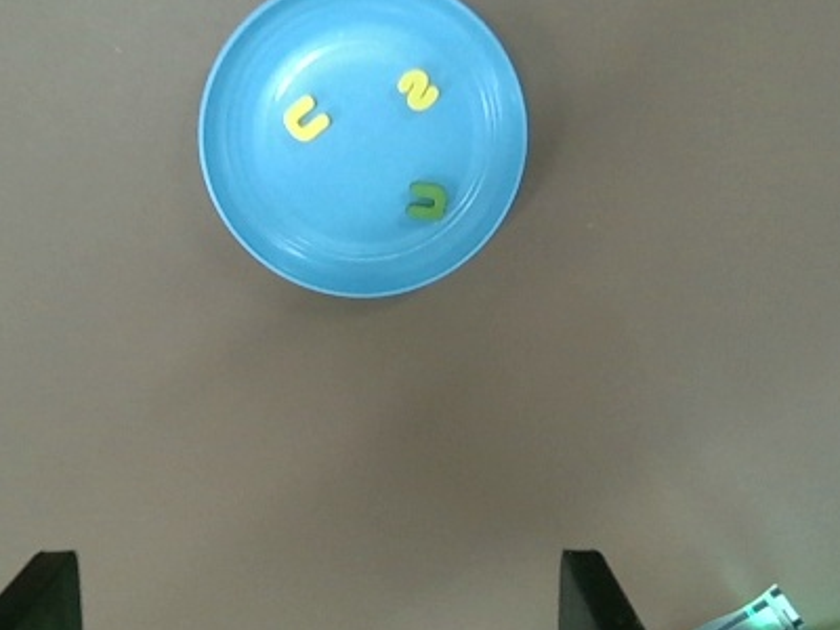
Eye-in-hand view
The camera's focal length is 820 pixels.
**Question:** Does the blue plate near (364, 114) lie closer than 20 in to the tips of the claw?
**Answer:** yes

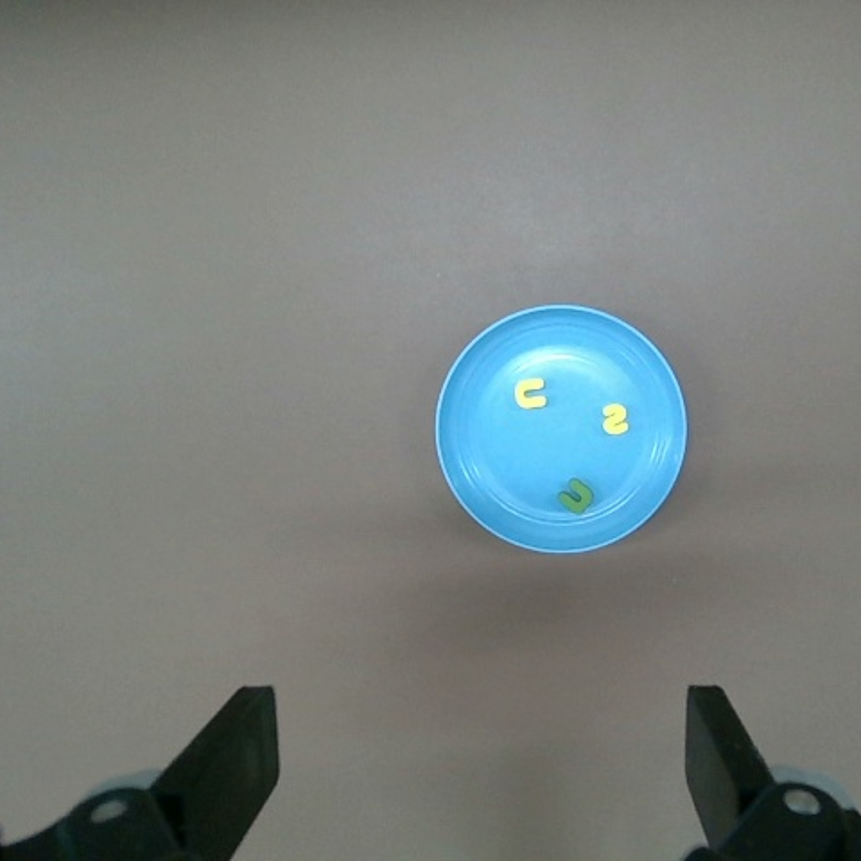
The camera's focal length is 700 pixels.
**Question:** Does the blue plate near (560, 426) lie closer than 32 in to the tips of the claw?
**Answer:** yes

